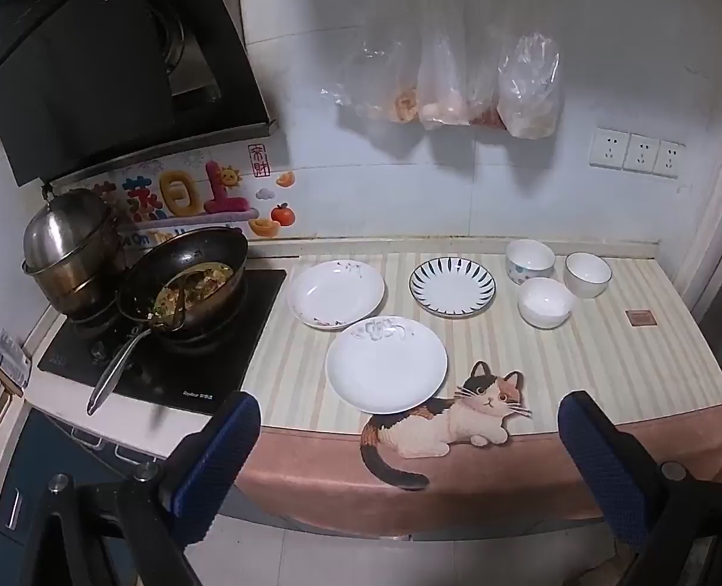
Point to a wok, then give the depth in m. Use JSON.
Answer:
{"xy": [191, 282], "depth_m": 0.749}

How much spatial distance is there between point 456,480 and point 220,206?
79.7 centimetres

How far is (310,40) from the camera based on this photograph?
56.4 cm

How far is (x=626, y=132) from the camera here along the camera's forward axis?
574 mm

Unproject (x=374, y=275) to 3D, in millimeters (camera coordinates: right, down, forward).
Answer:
(29, -39, 818)

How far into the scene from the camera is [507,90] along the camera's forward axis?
47.7 centimetres

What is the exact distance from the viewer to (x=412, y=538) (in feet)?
3.111

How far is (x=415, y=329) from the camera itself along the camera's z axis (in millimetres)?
683

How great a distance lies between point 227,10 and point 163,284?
594mm

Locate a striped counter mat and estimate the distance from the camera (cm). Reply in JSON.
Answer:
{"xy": [613, 360], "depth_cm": 56.9}

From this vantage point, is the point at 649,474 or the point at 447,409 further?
the point at 447,409

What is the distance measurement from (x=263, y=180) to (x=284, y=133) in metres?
0.130

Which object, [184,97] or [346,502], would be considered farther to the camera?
[184,97]

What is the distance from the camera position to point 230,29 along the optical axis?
43.0 centimetres

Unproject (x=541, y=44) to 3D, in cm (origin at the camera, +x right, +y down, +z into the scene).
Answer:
(26.1, -38.1, 40.8)

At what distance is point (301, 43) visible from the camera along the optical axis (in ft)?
1.873

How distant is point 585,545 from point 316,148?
146.0 cm

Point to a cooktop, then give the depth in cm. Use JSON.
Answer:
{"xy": [167, 354], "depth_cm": 70.6}

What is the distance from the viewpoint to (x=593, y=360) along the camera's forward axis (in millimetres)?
579

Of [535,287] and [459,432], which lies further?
[535,287]
